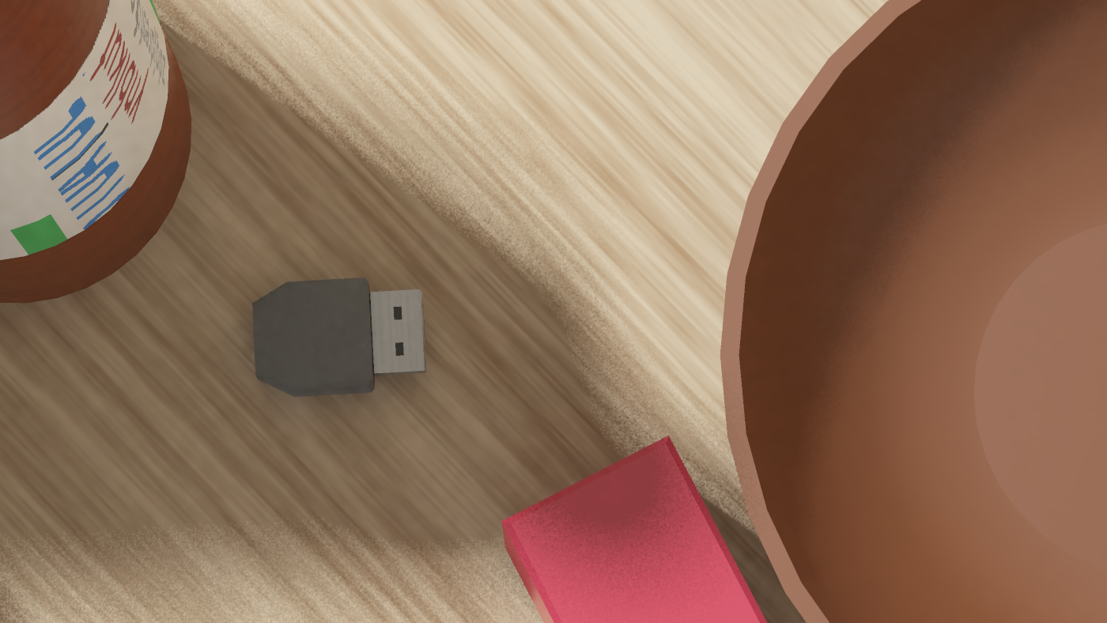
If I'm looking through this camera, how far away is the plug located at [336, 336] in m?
0.647 meters
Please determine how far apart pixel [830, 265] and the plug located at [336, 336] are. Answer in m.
0.084 meters
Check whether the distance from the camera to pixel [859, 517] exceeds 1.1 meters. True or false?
false
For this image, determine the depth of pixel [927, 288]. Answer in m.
0.650 meters
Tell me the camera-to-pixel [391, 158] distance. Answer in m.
0.661 meters
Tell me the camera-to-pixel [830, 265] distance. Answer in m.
0.636 meters
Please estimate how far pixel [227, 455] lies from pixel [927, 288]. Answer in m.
0.122 meters
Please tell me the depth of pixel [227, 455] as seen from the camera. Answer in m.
0.652 meters
